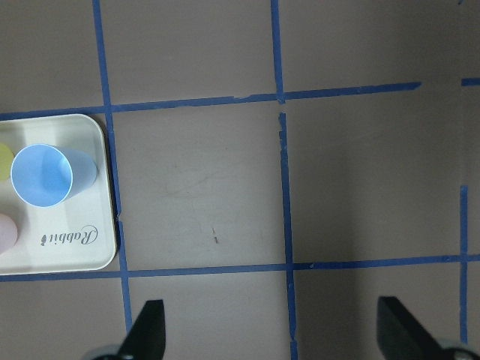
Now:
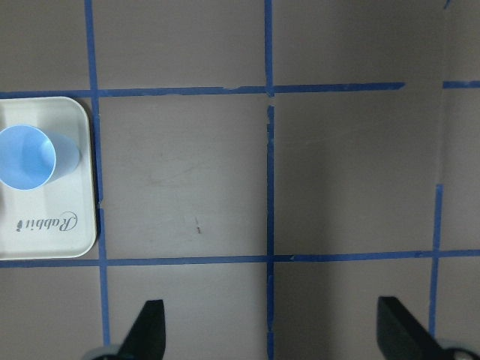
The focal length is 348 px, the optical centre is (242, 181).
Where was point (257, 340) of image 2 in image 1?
[279, 350]
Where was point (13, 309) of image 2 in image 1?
[40, 321]
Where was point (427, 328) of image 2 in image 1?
[458, 336]
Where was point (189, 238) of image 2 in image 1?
[206, 248]
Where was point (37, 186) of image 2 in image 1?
[56, 202]
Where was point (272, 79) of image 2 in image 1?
[282, 85]
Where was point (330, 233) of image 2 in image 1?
[350, 239]
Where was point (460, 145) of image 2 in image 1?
out of view
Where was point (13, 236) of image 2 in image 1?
[38, 250]
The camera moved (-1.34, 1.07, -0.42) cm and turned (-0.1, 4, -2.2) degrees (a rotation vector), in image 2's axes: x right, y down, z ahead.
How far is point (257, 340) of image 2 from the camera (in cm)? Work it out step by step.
Match in image 1: (279, 350)
Lens distortion: small
With the camera's turn undone = (279, 350) rotated by (0.1, -4, 2.2) degrees = (248, 349)
Shift in x = 248 - 257 = -9 px, too small to triangulate
Depth by eye ≈ 51.7 cm
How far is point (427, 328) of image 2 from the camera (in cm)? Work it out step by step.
Match in image 1: (458, 336)
Lens distortion: small
With the camera's turn undone = (458, 336) rotated by (0.1, -4, 2.2) degrees = (420, 337)
Shift in y = 337 - 328 = 9 px, too small to triangulate
Depth by eye ≈ 51.9 cm
